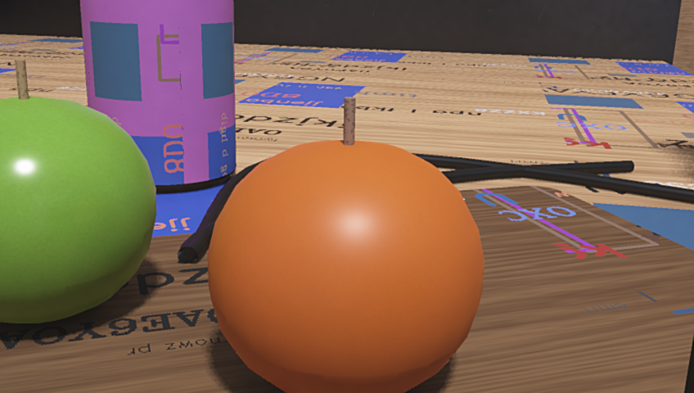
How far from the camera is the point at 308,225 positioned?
143 millimetres

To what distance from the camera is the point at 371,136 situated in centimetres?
46.2

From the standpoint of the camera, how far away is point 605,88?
0.704 metres

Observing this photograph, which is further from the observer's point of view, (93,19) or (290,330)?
(93,19)

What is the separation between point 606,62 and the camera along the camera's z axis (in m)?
0.948

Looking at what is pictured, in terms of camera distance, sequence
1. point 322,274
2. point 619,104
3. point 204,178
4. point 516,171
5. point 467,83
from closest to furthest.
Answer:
point 322,274 → point 204,178 → point 516,171 → point 619,104 → point 467,83

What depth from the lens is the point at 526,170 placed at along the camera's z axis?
0.367 meters

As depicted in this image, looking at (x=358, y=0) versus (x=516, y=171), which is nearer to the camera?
(x=516, y=171)

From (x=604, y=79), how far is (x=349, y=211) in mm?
700

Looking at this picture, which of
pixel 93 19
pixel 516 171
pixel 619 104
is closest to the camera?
pixel 93 19

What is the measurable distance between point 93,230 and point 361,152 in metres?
0.072

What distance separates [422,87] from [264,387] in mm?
537

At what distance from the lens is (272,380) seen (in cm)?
15.6

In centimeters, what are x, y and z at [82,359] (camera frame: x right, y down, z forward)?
(-6.5, 4.0, 18.5)

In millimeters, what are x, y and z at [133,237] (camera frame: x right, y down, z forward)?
(-55, 11, 195)

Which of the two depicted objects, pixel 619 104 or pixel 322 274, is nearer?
pixel 322 274

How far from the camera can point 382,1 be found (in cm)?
103.2

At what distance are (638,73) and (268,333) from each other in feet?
2.591

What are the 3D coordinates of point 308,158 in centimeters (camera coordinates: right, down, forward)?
(-0.8, -0.8, 15.6)

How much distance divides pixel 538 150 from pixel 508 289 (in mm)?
216

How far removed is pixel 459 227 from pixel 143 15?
200mm

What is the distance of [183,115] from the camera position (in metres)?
0.319

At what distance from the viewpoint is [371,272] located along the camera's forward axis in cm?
14.1
